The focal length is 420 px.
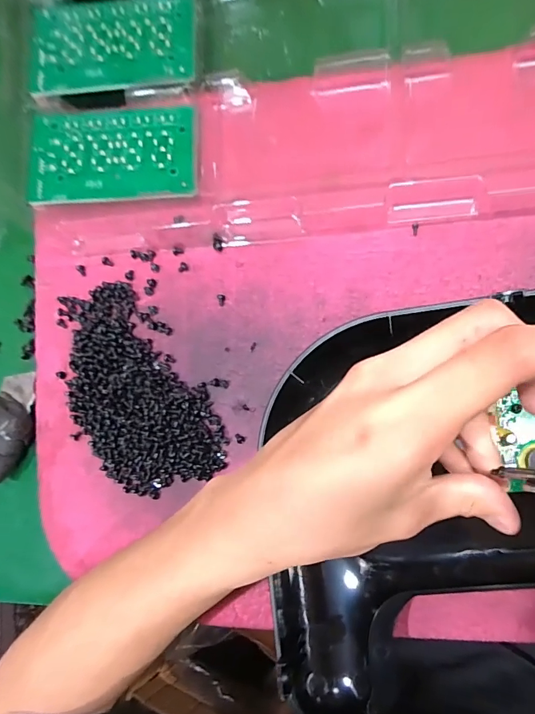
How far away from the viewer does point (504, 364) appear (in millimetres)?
117

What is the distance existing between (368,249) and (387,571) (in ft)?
0.615

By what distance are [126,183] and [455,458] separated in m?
0.257

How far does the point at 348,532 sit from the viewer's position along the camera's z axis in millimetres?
141

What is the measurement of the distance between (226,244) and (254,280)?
0.027 metres

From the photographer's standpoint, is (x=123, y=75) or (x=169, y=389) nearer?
(x=169, y=389)

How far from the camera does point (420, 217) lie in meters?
0.259

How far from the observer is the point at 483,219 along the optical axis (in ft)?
0.817

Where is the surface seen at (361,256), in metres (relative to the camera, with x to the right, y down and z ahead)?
(0.060, -0.053, 0.265)

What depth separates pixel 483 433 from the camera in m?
0.167

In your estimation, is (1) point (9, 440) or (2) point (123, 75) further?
(2) point (123, 75)

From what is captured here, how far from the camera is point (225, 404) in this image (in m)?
0.266

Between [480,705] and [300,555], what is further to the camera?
[480,705]

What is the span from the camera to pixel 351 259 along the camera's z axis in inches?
10.47

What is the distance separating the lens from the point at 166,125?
314 mm

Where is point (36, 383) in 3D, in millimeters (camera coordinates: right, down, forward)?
(-145, 25, 303)

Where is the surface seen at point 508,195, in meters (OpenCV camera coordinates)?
(0.138, -0.085, 0.246)

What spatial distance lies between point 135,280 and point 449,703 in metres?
0.419

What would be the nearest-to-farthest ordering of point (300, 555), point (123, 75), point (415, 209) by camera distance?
point (300, 555) → point (415, 209) → point (123, 75)

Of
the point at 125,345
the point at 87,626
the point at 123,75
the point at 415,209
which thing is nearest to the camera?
the point at 87,626

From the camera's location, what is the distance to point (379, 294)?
0.841ft

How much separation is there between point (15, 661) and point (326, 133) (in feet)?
1.195

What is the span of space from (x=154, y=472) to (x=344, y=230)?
0.609ft
